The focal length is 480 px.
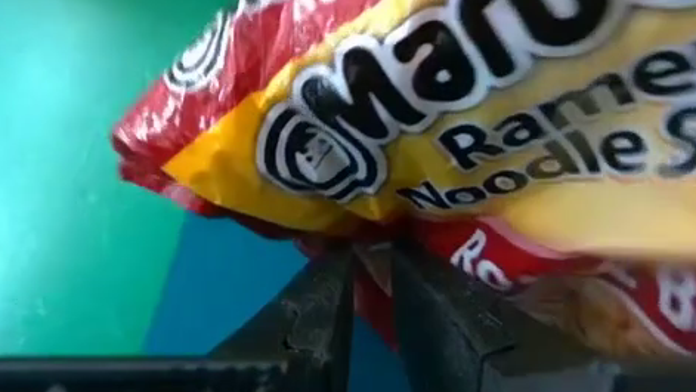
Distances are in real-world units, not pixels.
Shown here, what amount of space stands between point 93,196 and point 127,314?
4.5 cm

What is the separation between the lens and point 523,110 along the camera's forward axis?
0.218 feet

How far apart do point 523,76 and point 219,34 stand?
0.048 metres

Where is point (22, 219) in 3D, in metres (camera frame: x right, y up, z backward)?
(-0.123, -0.009, -0.176)

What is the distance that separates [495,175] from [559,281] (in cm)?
2.4

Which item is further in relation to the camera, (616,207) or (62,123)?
(62,123)

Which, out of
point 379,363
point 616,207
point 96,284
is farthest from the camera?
point 96,284

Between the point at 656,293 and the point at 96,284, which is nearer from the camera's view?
the point at 656,293

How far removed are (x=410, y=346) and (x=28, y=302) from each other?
0.150m

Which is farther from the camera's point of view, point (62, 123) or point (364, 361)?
point (62, 123)

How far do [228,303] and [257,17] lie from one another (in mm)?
107

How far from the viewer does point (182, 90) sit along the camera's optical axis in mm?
80

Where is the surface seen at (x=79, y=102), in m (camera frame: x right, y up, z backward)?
(-0.105, 0.036, -0.180)

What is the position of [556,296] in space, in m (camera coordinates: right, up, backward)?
(0.038, -0.018, -0.089)

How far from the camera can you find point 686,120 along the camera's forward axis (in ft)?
0.206

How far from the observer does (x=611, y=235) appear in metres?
0.074

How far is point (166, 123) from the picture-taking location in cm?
8.2

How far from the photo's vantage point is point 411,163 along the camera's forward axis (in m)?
0.078

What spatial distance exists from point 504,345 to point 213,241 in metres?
0.118

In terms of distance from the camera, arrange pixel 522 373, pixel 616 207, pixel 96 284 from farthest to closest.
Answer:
pixel 96 284, pixel 616 207, pixel 522 373

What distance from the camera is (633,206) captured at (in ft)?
0.234

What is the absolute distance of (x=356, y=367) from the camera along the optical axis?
0.472ft

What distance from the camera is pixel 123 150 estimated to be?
0.088 meters
